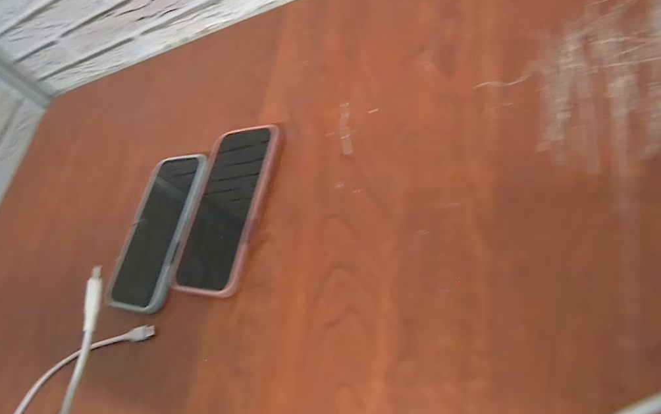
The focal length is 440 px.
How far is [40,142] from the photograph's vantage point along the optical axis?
699 mm

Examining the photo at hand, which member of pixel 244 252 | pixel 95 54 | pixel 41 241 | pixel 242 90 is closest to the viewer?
pixel 244 252

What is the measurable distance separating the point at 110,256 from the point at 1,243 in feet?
0.935

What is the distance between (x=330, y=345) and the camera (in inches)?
11.28

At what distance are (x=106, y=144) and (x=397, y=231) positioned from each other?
1.499 ft

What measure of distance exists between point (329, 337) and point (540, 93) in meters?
0.203

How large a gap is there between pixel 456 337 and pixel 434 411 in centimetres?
3.9

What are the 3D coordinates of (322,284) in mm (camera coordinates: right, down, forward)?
(-7, 51, 312)

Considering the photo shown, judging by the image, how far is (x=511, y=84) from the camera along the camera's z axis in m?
0.317

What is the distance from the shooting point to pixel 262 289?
1.098ft

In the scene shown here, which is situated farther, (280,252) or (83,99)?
(83,99)

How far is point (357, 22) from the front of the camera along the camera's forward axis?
438 millimetres

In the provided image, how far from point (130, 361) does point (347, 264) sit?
0.697ft

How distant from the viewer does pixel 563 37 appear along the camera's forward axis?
12.45 inches

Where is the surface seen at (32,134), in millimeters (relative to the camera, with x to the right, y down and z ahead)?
(-554, -124, 778)

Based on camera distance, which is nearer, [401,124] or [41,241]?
[401,124]

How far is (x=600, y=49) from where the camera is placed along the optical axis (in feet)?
0.979

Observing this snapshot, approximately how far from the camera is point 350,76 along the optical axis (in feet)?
1.321

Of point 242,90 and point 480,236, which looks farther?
point 242,90

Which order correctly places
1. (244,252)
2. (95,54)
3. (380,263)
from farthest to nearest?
(95,54) → (244,252) → (380,263)

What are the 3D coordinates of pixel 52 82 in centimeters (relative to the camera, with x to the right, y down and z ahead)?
(-48.1, -20.0, 72.8)

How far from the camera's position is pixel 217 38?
0.561 m

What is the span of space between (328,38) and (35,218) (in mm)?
464
